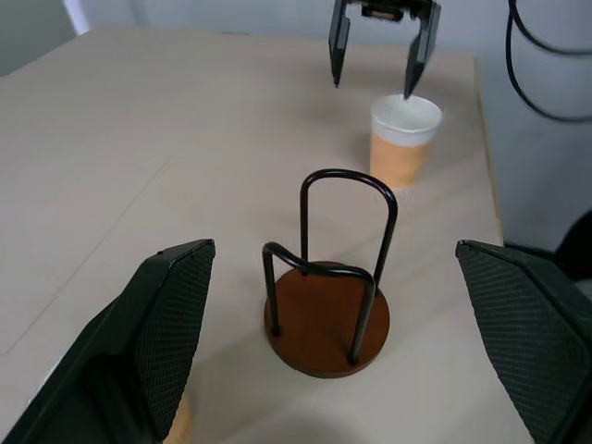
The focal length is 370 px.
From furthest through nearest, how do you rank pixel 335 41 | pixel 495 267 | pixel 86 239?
pixel 86 239 → pixel 335 41 → pixel 495 267

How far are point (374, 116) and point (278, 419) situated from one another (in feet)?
0.943

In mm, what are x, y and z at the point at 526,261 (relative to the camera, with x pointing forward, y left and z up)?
(78, -49, -8)

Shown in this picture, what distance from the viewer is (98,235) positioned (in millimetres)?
374

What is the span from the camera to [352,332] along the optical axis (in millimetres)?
289

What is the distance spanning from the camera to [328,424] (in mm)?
255

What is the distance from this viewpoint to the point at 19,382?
27.4 cm

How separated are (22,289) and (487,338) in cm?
38.5

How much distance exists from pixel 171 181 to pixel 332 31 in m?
0.243

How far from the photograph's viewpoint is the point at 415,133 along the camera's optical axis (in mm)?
355

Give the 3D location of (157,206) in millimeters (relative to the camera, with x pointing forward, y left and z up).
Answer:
(400, 153, 18)

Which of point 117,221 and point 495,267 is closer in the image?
point 495,267

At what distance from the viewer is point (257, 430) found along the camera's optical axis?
0.252 metres

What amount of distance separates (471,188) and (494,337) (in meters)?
0.362

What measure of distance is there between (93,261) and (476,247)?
0.355m

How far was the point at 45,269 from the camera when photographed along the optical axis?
1.131 ft

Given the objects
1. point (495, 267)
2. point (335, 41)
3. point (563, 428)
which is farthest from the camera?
point (335, 41)

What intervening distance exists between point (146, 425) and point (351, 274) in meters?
0.134

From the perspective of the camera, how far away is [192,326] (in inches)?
3.36

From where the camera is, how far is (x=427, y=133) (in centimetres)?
35.8

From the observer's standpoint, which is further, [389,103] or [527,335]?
[389,103]

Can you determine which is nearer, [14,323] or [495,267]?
[495,267]

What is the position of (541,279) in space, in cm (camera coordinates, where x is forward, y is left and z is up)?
(7.2, -4.9, -1.1)
